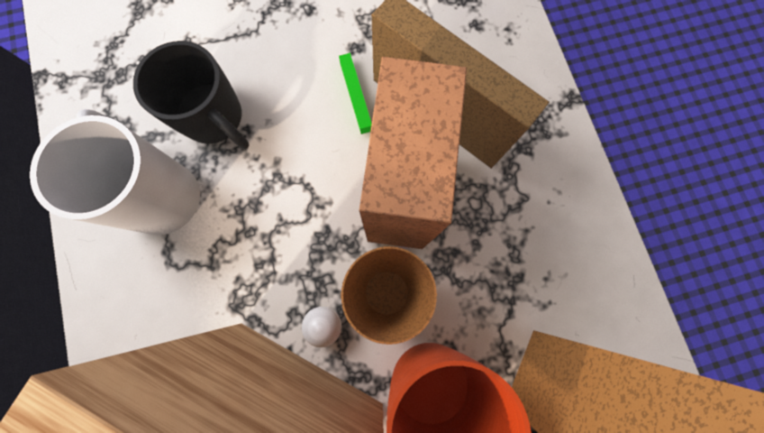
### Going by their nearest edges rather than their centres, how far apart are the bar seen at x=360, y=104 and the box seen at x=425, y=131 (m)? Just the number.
0.018

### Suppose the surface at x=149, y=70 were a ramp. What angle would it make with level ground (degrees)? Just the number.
89

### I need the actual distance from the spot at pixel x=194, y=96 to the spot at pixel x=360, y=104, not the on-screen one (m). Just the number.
0.176

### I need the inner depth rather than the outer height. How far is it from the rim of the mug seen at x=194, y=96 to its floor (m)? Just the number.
0.061

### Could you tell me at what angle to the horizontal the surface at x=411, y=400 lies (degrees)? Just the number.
0

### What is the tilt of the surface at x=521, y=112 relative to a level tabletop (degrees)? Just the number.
0

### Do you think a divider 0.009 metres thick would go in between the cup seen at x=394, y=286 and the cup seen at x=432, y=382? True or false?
true

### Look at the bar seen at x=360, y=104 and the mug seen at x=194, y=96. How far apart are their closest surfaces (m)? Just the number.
0.109

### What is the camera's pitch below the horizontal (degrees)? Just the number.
79

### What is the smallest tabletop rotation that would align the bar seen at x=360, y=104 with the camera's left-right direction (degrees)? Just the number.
74

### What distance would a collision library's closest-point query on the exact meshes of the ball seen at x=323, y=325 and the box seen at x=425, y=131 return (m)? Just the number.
0.072

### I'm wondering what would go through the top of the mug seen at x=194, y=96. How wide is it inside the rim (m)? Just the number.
0.069

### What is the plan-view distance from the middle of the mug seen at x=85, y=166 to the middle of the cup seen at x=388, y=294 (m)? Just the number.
0.248

